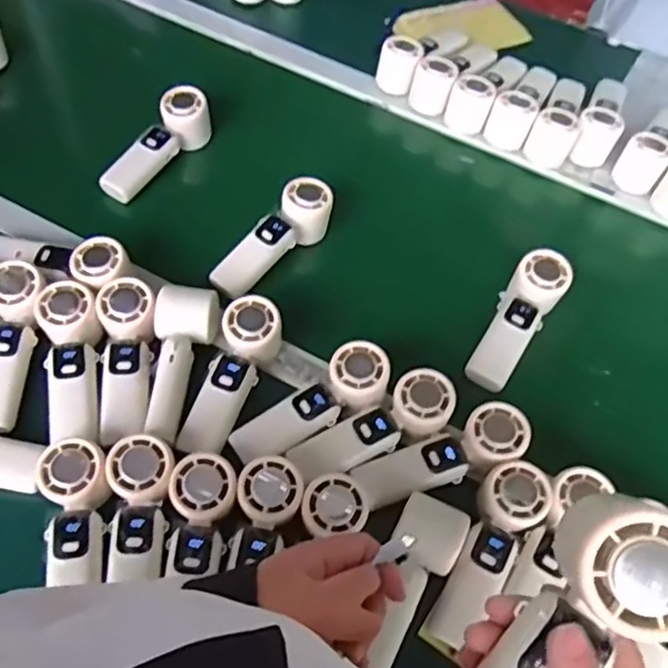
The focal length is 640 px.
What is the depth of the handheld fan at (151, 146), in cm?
76.4
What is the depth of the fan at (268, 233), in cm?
71.9
